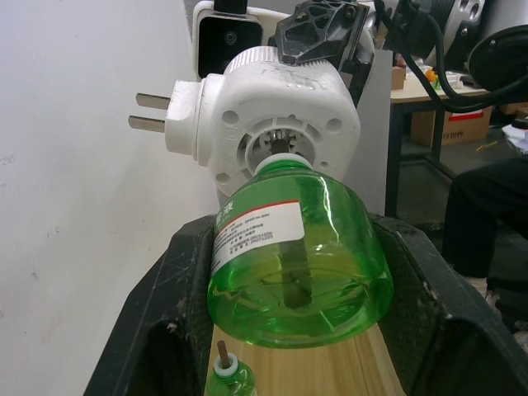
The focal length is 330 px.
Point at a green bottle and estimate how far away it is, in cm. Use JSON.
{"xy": [301, 280], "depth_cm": 7.3}
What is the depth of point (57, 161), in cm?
25.4
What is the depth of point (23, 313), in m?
0.207
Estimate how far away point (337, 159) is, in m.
0.122
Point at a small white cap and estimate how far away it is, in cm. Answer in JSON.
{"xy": [285, 156], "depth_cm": 10.5}
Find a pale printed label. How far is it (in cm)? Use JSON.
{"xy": [275, 223], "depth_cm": 7.3}
